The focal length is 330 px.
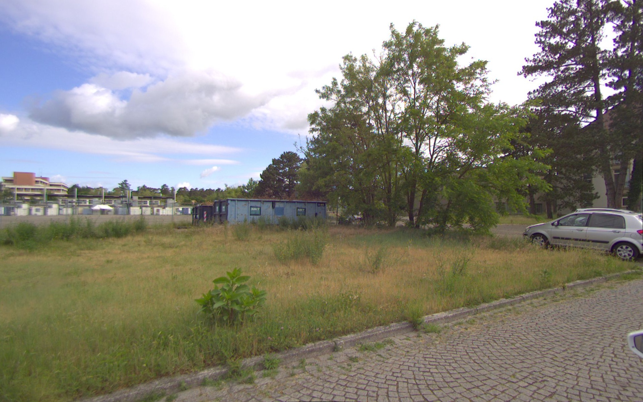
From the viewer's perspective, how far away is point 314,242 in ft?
32.8

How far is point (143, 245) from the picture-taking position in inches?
458

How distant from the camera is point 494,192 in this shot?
13.2 m

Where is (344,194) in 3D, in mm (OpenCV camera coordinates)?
(1220, -530, 19546)

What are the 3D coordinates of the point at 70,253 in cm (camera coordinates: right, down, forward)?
(-782, 149, 1017)

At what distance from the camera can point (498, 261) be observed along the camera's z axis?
9.19 metres

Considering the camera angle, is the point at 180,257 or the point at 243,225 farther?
the point at 243,225

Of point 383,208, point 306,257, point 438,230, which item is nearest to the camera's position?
point 306,257

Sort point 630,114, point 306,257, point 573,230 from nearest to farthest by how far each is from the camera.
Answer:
point 306,257 < point 573,230 < point 630,114

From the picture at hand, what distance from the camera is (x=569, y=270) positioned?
7.60 meters

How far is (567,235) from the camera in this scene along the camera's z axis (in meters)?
9.72

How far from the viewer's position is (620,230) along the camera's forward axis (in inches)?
411

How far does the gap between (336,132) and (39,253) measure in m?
12.8

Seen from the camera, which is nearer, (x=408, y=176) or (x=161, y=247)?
(x=161, y=247)

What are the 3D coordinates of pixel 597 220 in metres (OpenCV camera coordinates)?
(9.14, 0.54, 11.02)

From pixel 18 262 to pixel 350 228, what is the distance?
11.7 m

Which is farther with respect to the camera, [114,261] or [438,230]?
[438,230]

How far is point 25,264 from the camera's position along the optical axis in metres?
8.02

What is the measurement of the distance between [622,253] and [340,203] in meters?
11.8

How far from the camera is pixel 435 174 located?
13660 mm

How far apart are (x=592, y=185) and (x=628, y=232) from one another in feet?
171

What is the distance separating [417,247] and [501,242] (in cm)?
359

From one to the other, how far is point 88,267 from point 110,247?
3.59m
